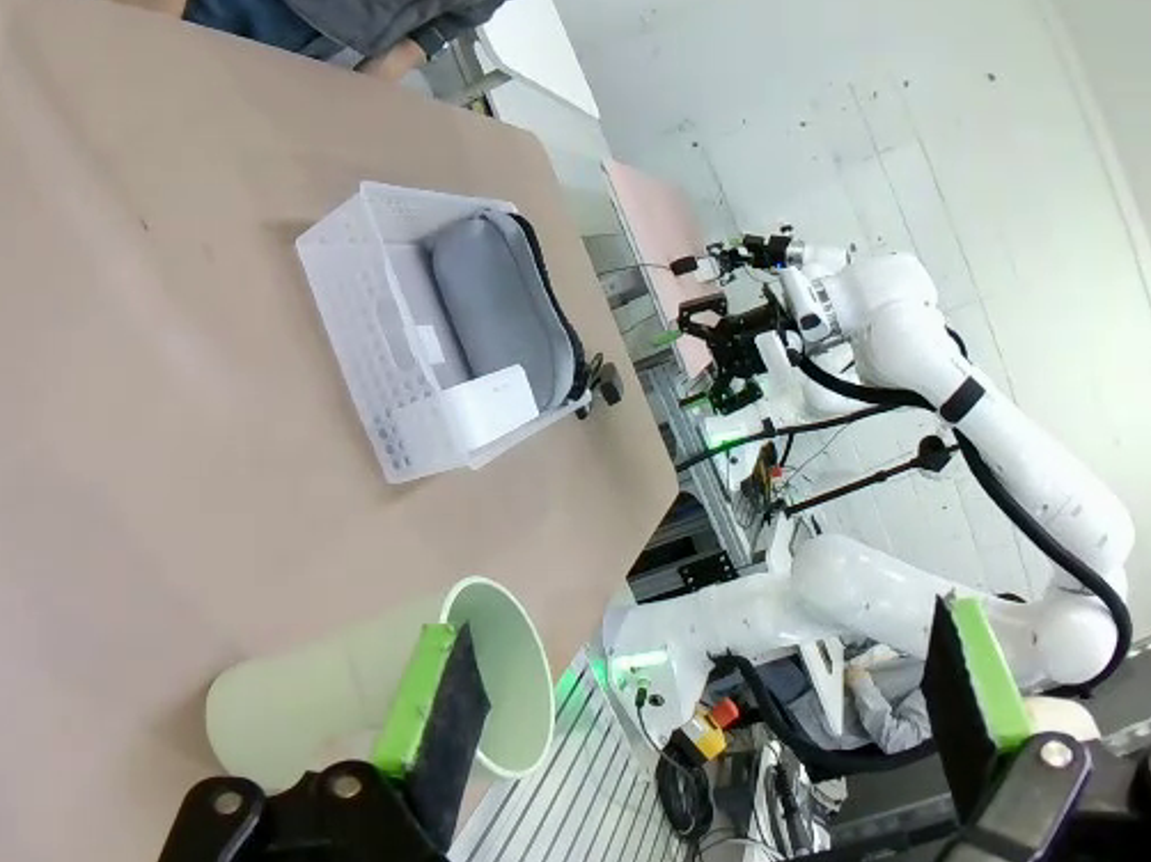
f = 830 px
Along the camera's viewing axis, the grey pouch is 29 inches out.
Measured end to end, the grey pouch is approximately 7 inches.
